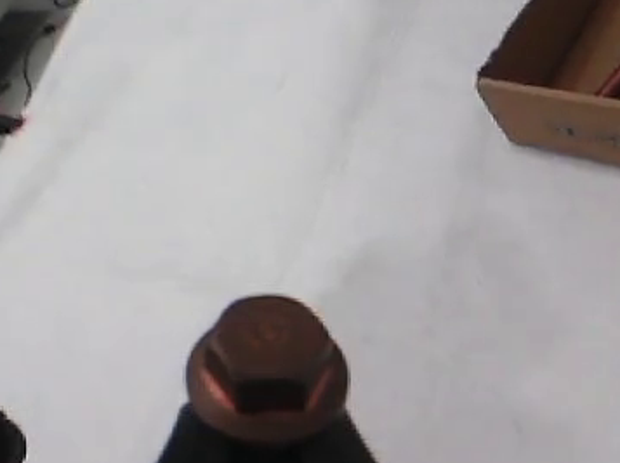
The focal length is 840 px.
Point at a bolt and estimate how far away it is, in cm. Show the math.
Position in the image: (270, 351)
Endpoints: (205, 355), (332, 355)
Apparent span = 332 − 205 = 127 px
Physical span ≈ 1.5 cm
Depth = focal length × physical span / apparent span = 840 × 1.5 / 127 = 9.9 cm
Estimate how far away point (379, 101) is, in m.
0.535
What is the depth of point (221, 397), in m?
0.097
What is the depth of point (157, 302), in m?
0.553
